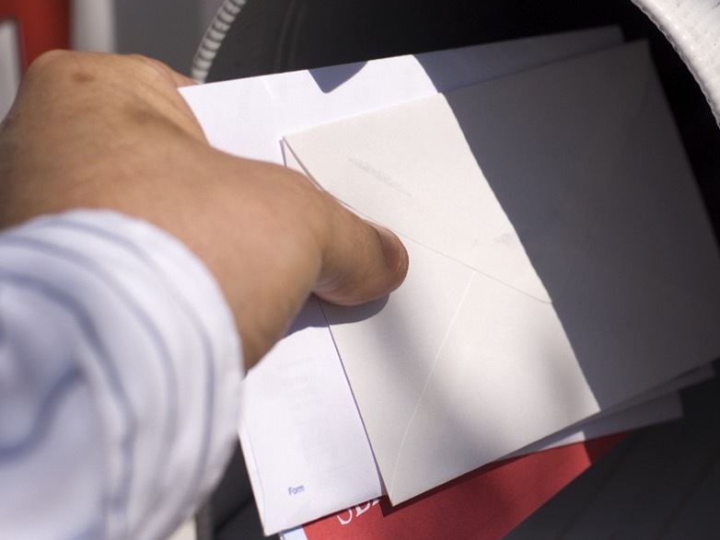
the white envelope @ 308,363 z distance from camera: 47.9 cm
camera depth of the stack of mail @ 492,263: 51.0 cm
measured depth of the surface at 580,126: 54.2 cm
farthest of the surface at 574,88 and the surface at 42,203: the surface at 574,88
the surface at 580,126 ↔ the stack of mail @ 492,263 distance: 5.6 cm
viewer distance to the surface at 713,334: 55.6 cm
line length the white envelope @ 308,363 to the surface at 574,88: 12.1 cm
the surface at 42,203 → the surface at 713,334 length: 22.6 cm
